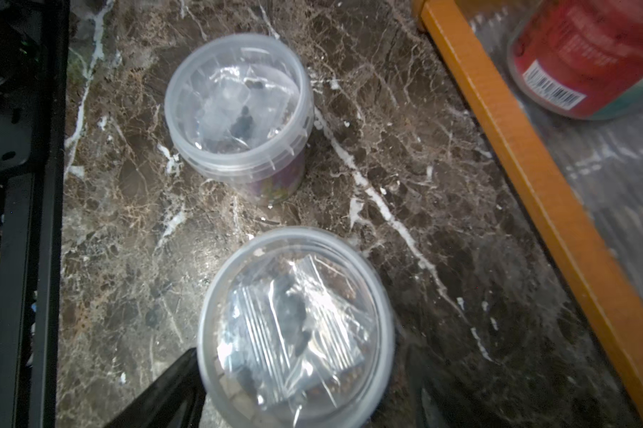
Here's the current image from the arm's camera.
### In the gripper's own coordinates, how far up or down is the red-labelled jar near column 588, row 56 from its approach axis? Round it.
Move 4in up.

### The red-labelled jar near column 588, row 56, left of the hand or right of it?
Right, judging by the image.

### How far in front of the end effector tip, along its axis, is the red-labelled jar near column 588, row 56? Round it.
Approximately 3in.

